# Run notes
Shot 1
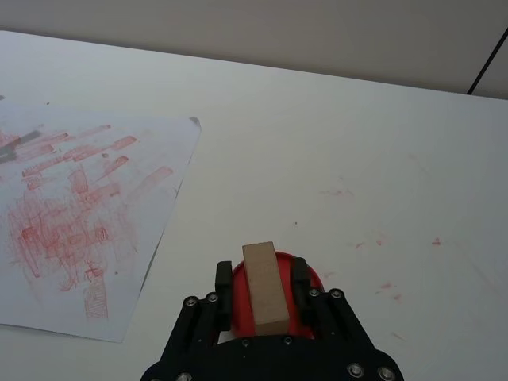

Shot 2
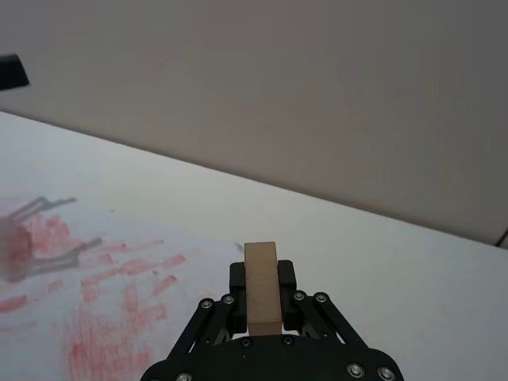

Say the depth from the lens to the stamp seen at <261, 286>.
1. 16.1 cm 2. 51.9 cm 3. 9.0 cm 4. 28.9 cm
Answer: 1. 16.1 cm
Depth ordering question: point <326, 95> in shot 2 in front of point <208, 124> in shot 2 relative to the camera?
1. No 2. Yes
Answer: 2. Yes
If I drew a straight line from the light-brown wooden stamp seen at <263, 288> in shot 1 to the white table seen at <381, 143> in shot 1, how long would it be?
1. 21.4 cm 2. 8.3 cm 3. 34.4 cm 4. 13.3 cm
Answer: 1. 21.4 cm
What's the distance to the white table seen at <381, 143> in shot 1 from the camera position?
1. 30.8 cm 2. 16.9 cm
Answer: 1. 30.8 cm
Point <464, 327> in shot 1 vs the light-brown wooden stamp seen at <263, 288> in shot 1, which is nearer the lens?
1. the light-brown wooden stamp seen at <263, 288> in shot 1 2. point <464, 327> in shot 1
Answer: 1. the light-brown wooden stamp seen at <263, 288> in shot 1
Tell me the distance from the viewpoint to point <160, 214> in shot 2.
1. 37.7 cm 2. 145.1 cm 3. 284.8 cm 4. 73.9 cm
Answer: 1. 37.7 cm
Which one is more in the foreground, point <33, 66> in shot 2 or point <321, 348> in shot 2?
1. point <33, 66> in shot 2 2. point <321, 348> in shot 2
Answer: 2. point <321, 348> in shot 2
